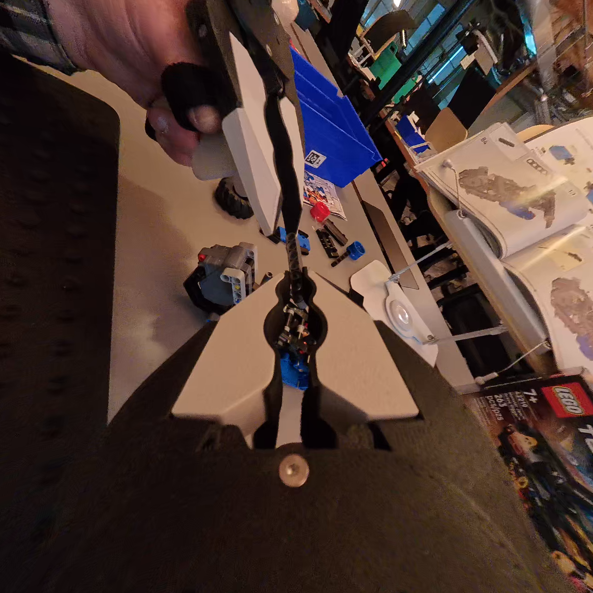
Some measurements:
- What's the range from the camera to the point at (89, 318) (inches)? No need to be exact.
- The depth is 7 in.
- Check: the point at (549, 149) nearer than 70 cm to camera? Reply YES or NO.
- YES
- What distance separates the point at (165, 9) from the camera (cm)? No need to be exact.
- It's roughly 13 cm from the lens.
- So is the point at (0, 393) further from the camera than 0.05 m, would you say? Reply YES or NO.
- YES
